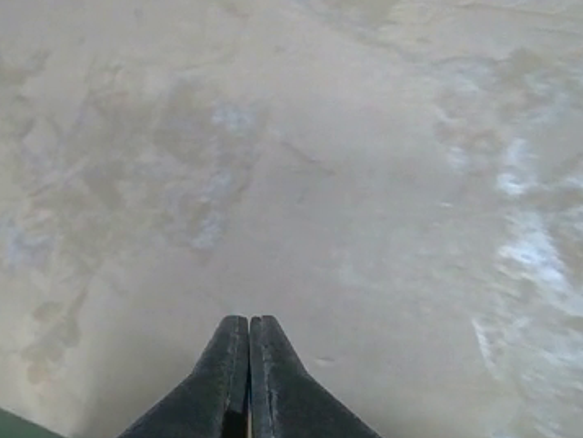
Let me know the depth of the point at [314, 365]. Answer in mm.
309 mm
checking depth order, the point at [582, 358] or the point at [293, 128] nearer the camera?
the point at [582, 358]
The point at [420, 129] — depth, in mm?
293 mm
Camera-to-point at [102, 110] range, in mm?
407 mm
